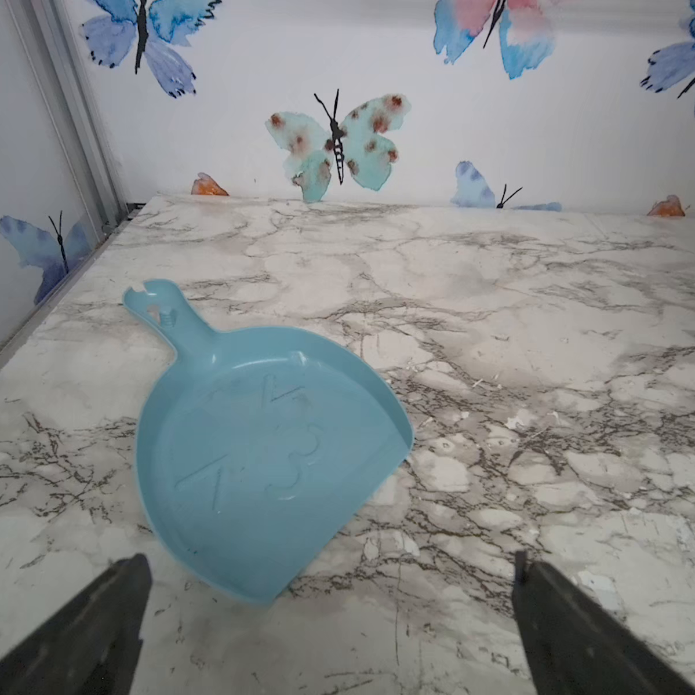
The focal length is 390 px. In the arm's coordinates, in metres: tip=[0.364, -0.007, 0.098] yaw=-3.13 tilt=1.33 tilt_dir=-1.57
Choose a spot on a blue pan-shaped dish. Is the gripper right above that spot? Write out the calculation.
Blue pan-shaped dish: pixel (275, 430)
Where the gripper would land: (321, 674)
Error right in the image ≈ -0.028 m
Error up in the image ≈ 0.106 m
Image right, in the arm's axes = (cos(yaw), sin(yaw)) = (cos(-3.13), sin(-3.13)) = (-1.000, -0.012)
Image up, in the arm's axes = (-sin(yaw), cos(yaw)) = (0.012, -1.000)
Move = error right × image right + error up × image up = -0.028 × (-1.000, -0.012) + 0.106 × (0.012, -1.000) = (0.029, -0.106) m
New position = tip + move = (0.364, -0.007) + (0.029, -0.106) = (0.393, -0.113) m
Distance to move = √(0.029² + (-0.106)²) = 0.110 m
Lined up (within 0.02 m)? 0.110 ≥ 0.02, so no
